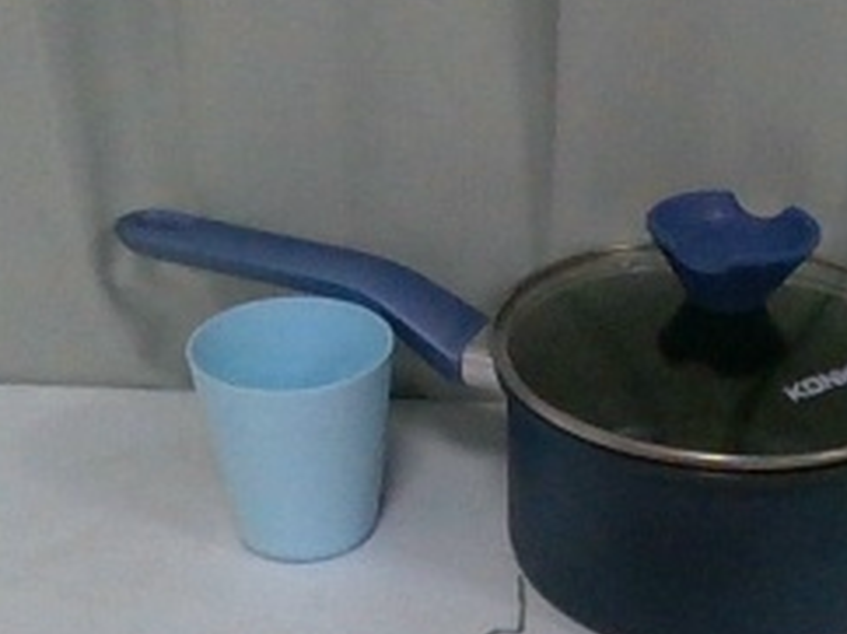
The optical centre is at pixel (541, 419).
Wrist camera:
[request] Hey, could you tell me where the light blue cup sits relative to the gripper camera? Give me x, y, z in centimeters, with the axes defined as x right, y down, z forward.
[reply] (-9.4, 2.2, 52.3)
